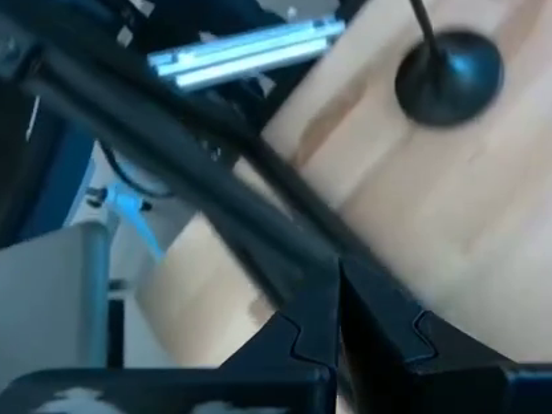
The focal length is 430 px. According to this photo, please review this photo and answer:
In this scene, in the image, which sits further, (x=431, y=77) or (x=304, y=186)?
(x=304, y=186)

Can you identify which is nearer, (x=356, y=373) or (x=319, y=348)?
(x=319, y=348)

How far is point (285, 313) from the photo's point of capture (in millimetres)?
74

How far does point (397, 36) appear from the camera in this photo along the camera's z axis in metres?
0.303

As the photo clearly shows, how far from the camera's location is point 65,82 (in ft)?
0.618

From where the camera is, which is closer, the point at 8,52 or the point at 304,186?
the point at 8,52

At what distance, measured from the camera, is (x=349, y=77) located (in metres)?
0.318

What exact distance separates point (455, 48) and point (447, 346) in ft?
0.840

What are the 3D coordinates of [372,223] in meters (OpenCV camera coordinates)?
(0.065, 0.011, 0.284)

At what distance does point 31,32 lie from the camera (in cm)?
17.8

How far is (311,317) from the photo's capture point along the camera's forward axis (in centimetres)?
7.2

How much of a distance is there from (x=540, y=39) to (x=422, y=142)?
92mm

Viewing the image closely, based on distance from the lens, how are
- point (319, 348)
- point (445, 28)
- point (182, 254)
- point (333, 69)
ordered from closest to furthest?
point (319, 348), point (445, 28), point (333, 69), point (182, 254)

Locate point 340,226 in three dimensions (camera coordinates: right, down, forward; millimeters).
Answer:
(44, 13, 286)

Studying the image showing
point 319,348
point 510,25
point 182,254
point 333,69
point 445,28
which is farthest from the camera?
point 182,254

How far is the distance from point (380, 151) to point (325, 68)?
0.087 m

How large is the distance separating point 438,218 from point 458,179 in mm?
27

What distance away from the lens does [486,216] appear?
0.803 feet

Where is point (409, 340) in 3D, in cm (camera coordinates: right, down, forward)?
(2.0, 2.0, 6.4)

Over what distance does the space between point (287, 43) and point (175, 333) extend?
246 mm

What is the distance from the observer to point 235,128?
12.46 inches

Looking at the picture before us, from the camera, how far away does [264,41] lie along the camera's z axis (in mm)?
310

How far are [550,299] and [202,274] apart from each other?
247 millimetres
